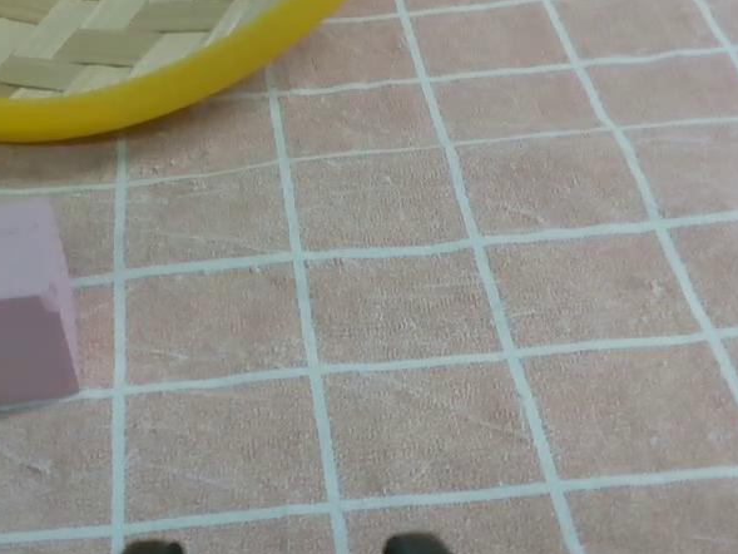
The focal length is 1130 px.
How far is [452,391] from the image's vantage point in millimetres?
273

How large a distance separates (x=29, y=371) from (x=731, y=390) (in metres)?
0.164

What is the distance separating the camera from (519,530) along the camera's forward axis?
0.245 meters

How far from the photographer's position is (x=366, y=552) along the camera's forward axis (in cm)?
24.1

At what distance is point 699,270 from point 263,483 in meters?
0.127

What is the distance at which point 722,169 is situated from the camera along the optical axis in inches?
13.09

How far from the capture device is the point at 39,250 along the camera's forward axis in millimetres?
259

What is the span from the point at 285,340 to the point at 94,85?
115 mm

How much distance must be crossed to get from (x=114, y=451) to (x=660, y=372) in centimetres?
13.0

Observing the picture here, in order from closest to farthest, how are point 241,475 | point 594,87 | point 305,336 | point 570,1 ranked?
point 241,475
point 305,336
point 594,87
point 570,1

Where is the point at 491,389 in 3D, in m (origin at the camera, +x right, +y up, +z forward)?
(0.029, -0.027, 0.274)

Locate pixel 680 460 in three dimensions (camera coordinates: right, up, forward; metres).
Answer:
(0.068, -0.041, 0.259)

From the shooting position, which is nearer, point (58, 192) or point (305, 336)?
point (305, 336)

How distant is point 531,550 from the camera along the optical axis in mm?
241

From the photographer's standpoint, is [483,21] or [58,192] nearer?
[58,192]

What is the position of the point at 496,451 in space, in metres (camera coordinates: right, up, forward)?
(0.029, -0.040, 0.260)

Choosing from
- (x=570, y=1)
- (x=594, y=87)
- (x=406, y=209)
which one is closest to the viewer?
(x=406, y=209)

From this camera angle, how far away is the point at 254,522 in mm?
246

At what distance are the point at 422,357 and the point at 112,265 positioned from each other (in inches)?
3.54

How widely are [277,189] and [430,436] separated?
0.324 ft

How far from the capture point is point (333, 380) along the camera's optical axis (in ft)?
0.905

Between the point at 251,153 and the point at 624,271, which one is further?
the point at 251,153

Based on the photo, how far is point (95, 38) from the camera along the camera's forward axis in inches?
14.36
